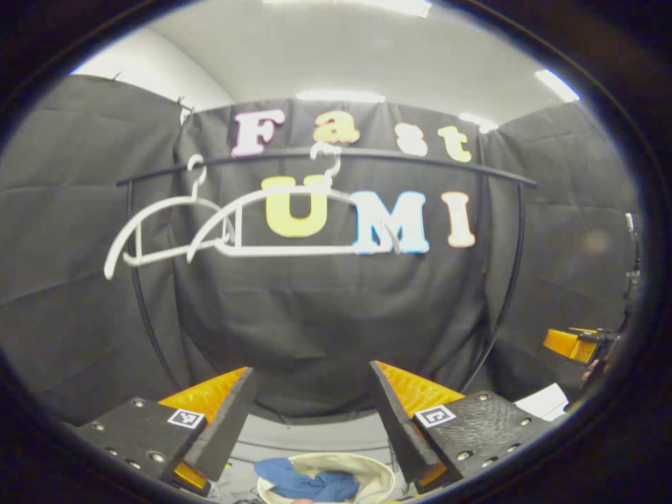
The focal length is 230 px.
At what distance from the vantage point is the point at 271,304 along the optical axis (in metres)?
0.923

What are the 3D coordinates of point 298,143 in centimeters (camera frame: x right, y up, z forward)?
(-16.8, 61.5, 97.5)

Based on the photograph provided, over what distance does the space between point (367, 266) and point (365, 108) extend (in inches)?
37.22

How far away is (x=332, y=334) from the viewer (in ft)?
3.077

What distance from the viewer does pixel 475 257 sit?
1012 millimetres

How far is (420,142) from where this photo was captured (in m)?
0.975

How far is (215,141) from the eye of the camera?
915 millimetres

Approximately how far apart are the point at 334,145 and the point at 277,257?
2.186ft

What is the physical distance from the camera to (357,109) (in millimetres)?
964

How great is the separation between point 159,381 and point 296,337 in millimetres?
755

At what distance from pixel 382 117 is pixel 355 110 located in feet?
0.480

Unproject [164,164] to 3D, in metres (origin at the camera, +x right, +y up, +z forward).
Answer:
(-0.880, 0.541, 0.826)

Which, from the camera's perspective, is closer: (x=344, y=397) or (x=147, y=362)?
(x=147, y=362)

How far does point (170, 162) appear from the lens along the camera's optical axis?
86.9cm

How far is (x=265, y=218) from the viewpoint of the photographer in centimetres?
97.1

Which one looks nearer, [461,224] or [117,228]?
[117,228]

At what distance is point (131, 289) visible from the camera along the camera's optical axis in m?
0.628

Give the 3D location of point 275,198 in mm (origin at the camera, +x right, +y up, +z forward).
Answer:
(-274, 283, 974)

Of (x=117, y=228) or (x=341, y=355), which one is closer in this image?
(x=117, y=228)

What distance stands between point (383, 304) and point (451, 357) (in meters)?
0.693

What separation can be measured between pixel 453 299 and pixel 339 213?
0.752 m
